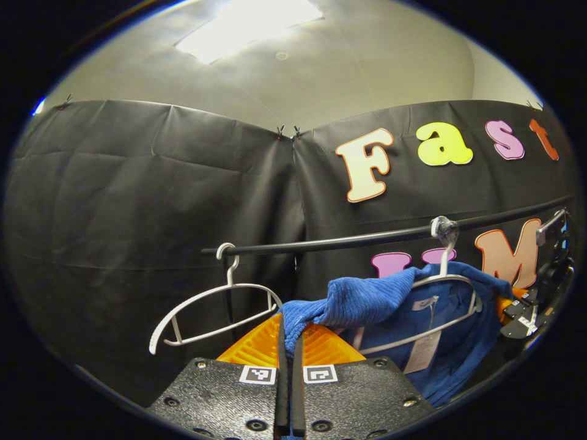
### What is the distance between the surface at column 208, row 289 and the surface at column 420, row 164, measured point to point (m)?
The straight-line distance between the surface at column 208, row 289 and the surface at column 420, row 164 is 0.870 meters.

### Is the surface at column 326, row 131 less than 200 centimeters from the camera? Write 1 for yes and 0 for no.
1

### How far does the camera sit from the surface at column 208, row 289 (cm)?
Relative to the camera, the surface at column 208, row 289 sits at a depth of 49.7 centimeters.

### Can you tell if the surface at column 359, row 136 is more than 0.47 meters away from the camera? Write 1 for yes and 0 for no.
1

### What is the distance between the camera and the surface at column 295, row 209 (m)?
The camera is separated from the surface at column 295, row 209 by 0.885 meters.

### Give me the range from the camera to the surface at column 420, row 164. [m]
Looking through the camera, the surface at column 420, row 164 is about 0.596 meters away.

